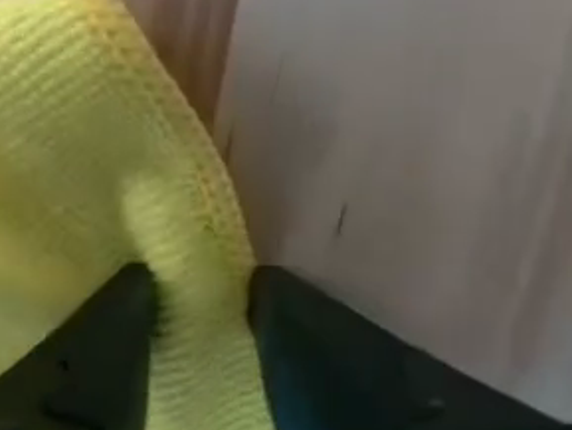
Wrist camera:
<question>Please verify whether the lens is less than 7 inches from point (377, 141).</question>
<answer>yes</answer>
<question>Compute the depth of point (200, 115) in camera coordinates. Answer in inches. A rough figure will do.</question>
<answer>4 inches</answer>
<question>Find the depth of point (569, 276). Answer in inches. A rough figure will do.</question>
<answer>4 inches</answer>
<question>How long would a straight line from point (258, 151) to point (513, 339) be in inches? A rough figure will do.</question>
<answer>2 inches</answer>
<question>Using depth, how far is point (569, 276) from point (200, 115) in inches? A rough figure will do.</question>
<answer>2 inches</answer>
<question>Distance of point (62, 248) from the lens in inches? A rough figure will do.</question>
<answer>4 inches</answer>
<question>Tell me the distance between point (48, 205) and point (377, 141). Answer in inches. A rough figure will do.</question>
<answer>2 inches</answer>
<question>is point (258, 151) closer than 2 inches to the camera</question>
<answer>no</answer>
